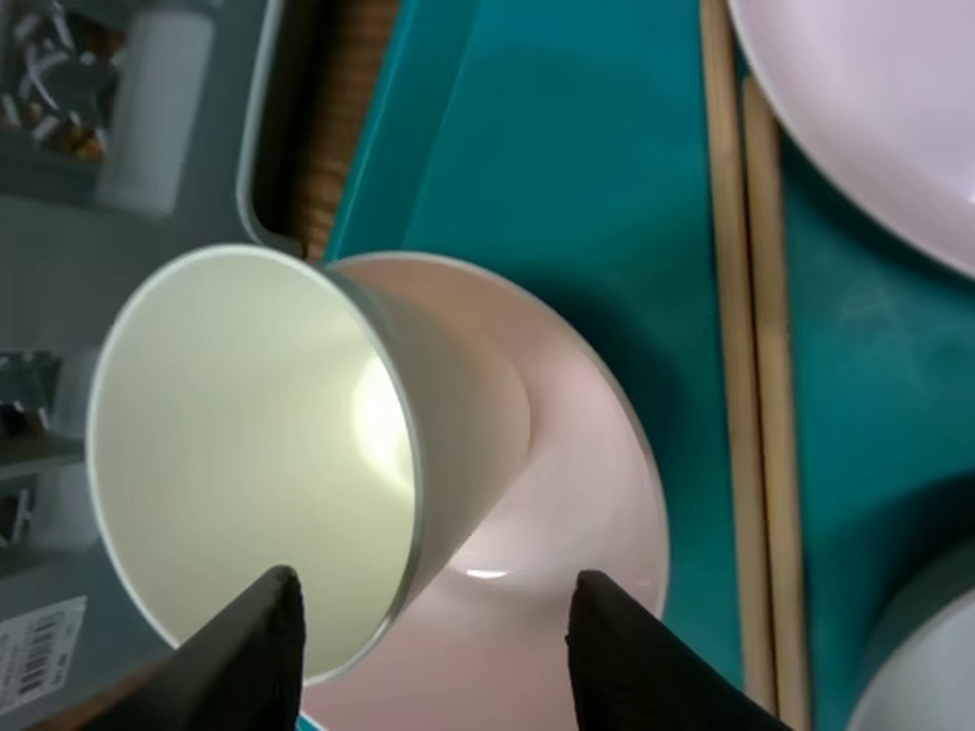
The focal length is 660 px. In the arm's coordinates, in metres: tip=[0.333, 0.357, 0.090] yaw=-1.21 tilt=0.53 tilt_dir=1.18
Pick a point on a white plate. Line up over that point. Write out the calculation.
White plate: at (464, 671)
Spot straight below the gripper: (562, 473)
Offset right in the image: about -0.017 m
Offset up in the image: about -0.046 m
Image right, in the arm's axes = (cos(yaw), sin(yaw)) = (cos(-1.21), sin(-1.21)) = (0.353, -0.936)
Image up, in the arm's axes = (-sin(yaw), cos(yaw)) = (0.936, 0.353)
Move = offset right * image right + offset up * image up = -0.017 * (0.353, -0.936) + (-0.046) * (0.936, 0.353) = (-0.049, 0.000) m
Goal = tip + move = (0.333, 0.357) + (-0.049, 0.000) = (0.284, 0.357) m
Distance to move = sqrt((-0.049)^2 + 0.000^2) = 0.049 m
Already lined up (within 0.02 m)? 0.049 >= 0.02, so no
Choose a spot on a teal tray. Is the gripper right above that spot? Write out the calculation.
Teal tray: at (531, 173)
Spot straight below the gripper: (562, 473)
Offset right in the image: about -0.013 m
Offset up in the image: about 0.080 m
Image right, in the arm's axes = (cos(yaw), sin(yaw)) = (cos(-1.21), sin(-1.21)) = (0.353, -0.936)
Image up, in the arm's axes = (-sin(yaw), cos(yaw)) = (0.936, 0.353)
Move = offset right * image right + offset up * image up = -0.013 * (0.353, -0.936) + 0.080 * (0.936, 0.353) = (0.070, 0.040) m
Goal = tip + move = (0.333, 0.357) + (0.070, 0.040) = (0.403, 0.397) m
Distance to move = sqrt(0.070^2 + 0.040^2) = 0.081 m
Lined up (within 0.02 m)? 0.081 >= 0.02, so no
